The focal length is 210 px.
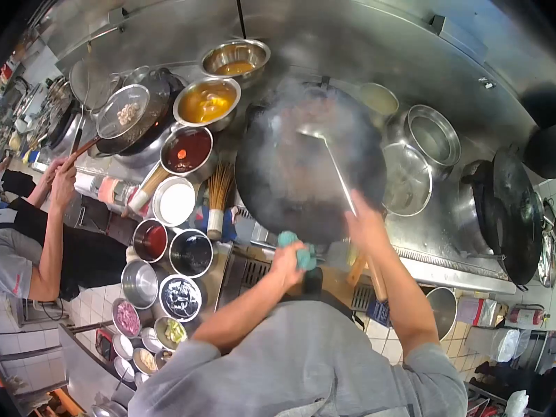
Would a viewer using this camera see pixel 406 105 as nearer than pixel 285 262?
No

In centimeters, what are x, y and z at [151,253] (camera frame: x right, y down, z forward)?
(-48.3, 16.4, 69.5)

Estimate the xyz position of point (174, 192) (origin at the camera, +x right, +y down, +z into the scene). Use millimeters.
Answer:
(-366, -59, 689)

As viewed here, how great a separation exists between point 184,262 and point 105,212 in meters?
1.101

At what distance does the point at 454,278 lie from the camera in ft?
2.176

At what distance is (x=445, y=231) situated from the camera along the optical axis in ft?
2.522

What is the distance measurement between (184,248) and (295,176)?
0.451m

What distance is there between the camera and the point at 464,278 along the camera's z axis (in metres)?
0.654

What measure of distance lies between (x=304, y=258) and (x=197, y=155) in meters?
0.491

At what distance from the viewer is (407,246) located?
74.4 cm

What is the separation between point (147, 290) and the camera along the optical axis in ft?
2.158

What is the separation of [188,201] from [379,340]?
1591mm

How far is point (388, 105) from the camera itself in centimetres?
79.6

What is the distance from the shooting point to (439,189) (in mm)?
796

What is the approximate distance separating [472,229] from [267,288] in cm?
101.0

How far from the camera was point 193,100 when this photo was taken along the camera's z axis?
0.749 metres

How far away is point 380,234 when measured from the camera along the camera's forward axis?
411 millimetres

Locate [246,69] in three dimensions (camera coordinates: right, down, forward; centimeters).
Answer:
(-17.2, -75.2, 96.0)

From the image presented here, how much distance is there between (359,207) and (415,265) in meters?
0.508
